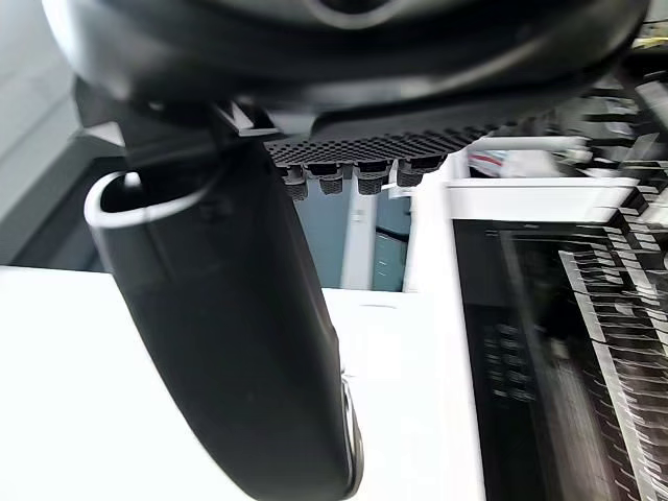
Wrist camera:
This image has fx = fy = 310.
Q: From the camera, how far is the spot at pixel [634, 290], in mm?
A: 546 millimeters, roughly.
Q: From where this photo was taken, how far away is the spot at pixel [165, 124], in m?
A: Its depth is about 0.049 meters.
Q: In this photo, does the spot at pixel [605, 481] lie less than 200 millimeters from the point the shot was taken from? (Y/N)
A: N.
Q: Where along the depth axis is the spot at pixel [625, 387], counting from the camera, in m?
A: 0.471 meters, roughly.
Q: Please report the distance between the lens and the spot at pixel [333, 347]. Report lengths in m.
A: It's roughly 0.076 meters from the lens.
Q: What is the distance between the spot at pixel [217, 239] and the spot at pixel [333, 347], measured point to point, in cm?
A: Around 3.9 centimeters.
